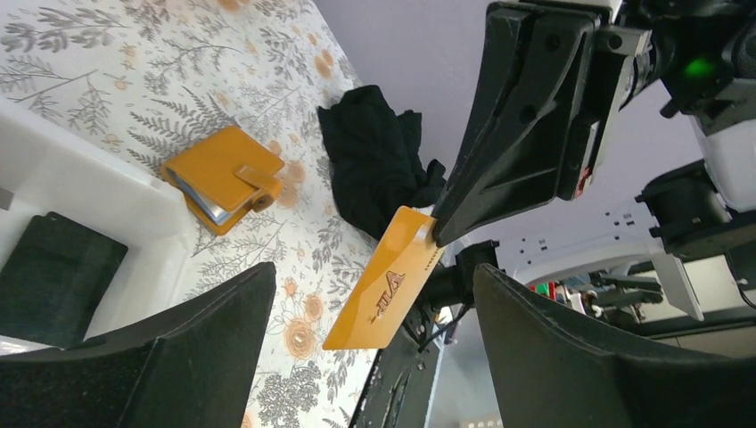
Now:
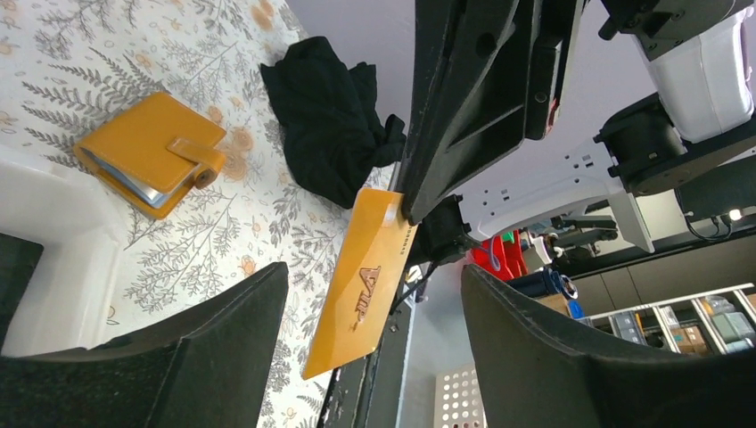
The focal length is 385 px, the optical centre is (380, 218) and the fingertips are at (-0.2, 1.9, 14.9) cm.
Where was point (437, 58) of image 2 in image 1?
[488, 116]
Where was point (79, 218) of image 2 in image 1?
[160, 226]
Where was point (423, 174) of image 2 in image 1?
[456, 206]
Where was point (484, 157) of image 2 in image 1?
[515, 205]
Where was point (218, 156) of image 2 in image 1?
[276, 184]
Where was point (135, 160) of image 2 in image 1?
[207, 181]
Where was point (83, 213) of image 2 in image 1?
[164, 221]
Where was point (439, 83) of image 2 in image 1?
[485, 136]
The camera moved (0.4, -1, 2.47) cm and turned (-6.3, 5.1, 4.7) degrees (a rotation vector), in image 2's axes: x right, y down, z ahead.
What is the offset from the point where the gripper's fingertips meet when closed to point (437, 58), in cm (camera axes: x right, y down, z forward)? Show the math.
Match in image 1: (488, 116)
Lens distortion: small
With the camera's turn undone = (488, 116) rotated by (6.3, -5.1, -4.7) degrees = (445, 64)
Disparity in x = 445 - 437 = 8 px, too small to triangulate
Estimated depth ≈ 16.2 cm
Right of the camera = (x - centre x) * depth / focal length = (437 - 380) * 16.2 / 385 = 2.4 cm
Down from the camera = (y - centre y) * depth / focal length = (58 - 218) * 16.2 / 385 = -6.7 cm
From the fingertips = (right, down, depth) - fingertips = (2.4, -6.7, 16.2) - (-0.2, 1.9, 14.9) = (2.6, -8.6, 1.3) cm
Between the fingers? no
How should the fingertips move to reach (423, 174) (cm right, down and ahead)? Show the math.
Match in image 1: (456, 206)
Lens distortion: small
With the camera's turn undone = (456, 206) rotated by (6.3, -5.1, -4.7) degrees = (419, 159)
Disparity in y = 159 - 174 = -15 px
Pixels from centre = 159 - 218 = -59 px
Depth = (focal length * move down - pixels from centre * move ahead) / disparity = (385 * (-1) - (-59) * 2.47) / (-15) = (-385 - (-145.73)) / (-15) = -239.27 / (-15) = 16.0 cm
Right of the camera = (x - centre x) * depth / focal length = (423 - 380) * 16.0 / 385 = 1.8 cm
Down from the camera = (y - centre y) * depth / focal length = (174 - 218) * 16.0 / 385 = -1.8 cm
From the fingertips = (right, down, depth) - fingertips = (1.8, -1.8, 16.0) - (-0.2, 1.9, 14.9) = (2.0, -3.7, 1.1) cm
Between the fingers? no
